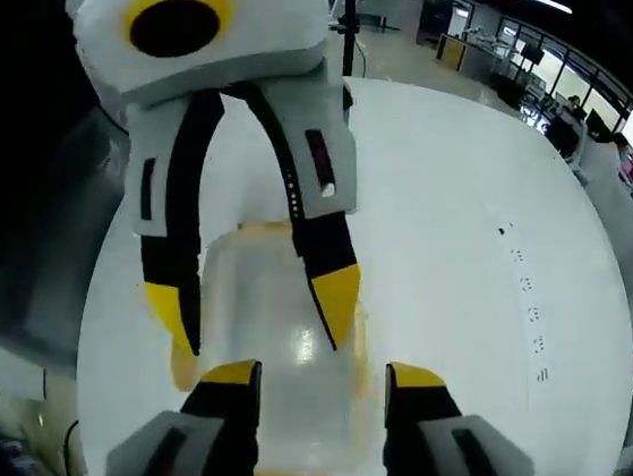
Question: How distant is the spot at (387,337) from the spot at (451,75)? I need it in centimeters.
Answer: Roughly 449.0 centimetres.

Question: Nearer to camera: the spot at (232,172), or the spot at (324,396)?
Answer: I'd say the spot at (324,396).

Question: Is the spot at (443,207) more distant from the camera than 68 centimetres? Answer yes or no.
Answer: no

